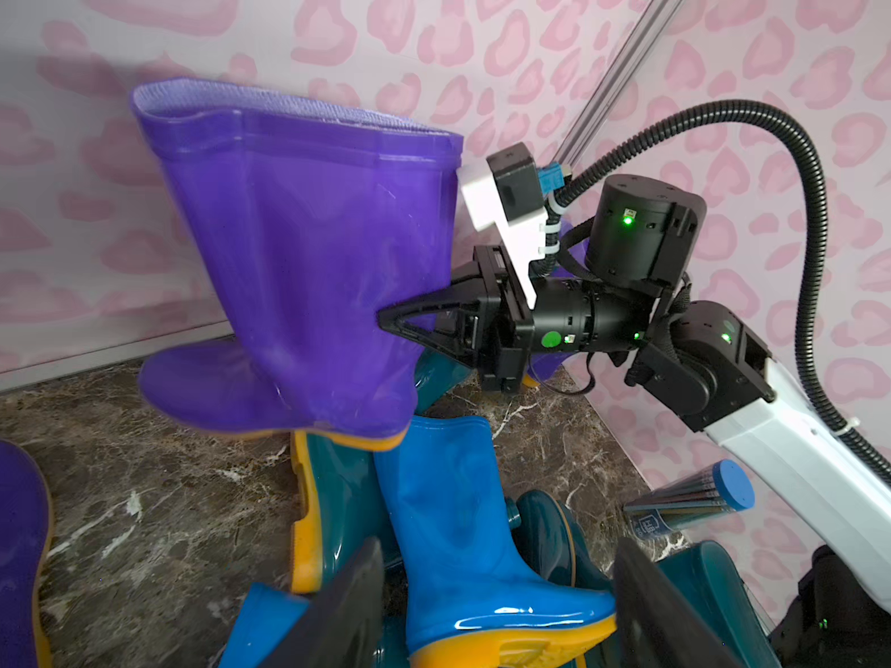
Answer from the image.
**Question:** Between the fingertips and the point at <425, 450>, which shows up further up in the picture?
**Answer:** The point at <425, 450> is further up in the picture.

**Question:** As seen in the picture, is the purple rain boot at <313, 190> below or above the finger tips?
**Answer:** In the picture, the purple rain boot at <313, 190> is above the finger tips.

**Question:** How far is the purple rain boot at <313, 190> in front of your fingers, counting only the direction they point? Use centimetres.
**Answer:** The purple rain boot at <313, 190> is 16.6 centimetres ahead.

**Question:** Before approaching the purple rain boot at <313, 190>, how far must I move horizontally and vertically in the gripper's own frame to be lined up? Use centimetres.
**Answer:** To line the gripper up with the purple rain boot at <313, 190> in its own frame, it should move 10.3 centimetres to the left and 6.1 centimetres up.

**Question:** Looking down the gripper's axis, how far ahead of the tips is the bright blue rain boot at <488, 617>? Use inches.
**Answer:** Looks like 5.6 inches.

